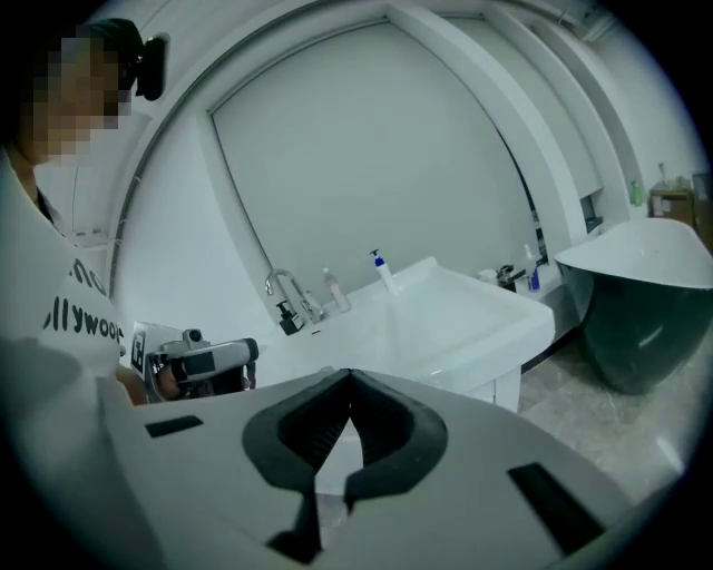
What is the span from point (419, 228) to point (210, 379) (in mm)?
885

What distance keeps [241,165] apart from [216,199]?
30.9 cm

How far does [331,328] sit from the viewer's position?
0.573 m

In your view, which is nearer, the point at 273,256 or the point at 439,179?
the point at 439,179

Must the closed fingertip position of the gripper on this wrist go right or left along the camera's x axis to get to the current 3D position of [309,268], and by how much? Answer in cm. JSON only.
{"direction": "left", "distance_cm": 23.3}

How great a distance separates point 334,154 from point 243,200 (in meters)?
0.596

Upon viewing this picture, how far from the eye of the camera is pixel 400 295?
20.89 inches

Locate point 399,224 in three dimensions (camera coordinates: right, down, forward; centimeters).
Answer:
(22.3, -30.3, 77.8)

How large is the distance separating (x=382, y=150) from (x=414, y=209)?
340mm

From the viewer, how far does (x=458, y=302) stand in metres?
0.301

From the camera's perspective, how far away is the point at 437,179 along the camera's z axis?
69.7cm

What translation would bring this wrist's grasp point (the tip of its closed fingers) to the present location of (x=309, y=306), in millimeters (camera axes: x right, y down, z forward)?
(-165, 26, 531)

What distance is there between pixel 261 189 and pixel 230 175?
0.293 meters

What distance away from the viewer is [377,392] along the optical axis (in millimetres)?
76

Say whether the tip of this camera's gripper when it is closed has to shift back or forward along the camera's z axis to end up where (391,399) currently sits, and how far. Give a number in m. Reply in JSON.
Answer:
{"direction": "back", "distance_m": 0.038}

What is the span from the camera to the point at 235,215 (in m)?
0.784

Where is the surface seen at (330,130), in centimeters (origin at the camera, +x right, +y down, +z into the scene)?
(-12.2, -81.5, 69.2)

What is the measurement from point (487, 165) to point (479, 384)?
41.24 inches

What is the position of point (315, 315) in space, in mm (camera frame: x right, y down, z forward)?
(-148, 115, 647)

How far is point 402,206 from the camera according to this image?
2.476 ft

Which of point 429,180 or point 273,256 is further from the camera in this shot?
point 273,256

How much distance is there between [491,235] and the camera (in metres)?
0.721

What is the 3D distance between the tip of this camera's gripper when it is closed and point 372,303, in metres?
0.498

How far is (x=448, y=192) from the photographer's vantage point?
0.704 metres
